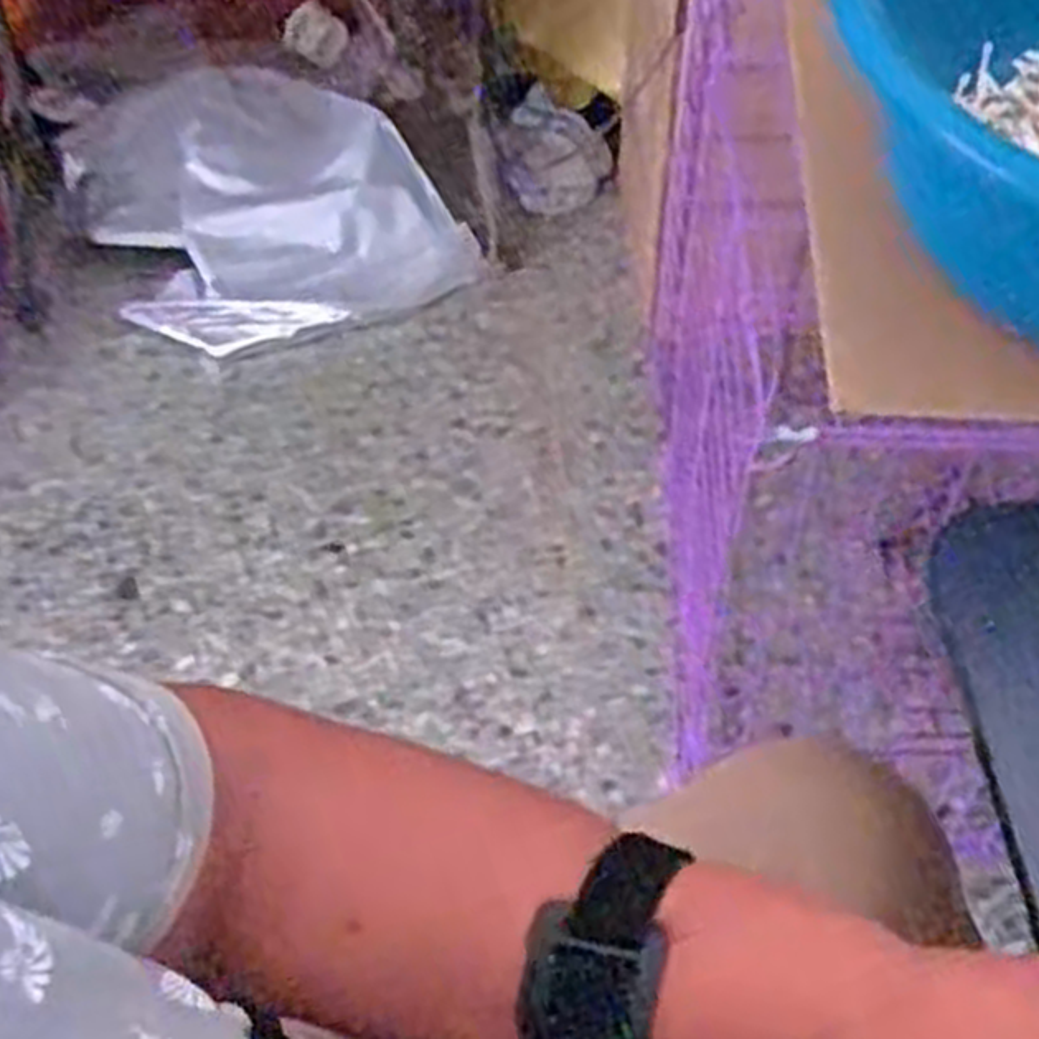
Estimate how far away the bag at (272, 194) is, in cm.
146.1
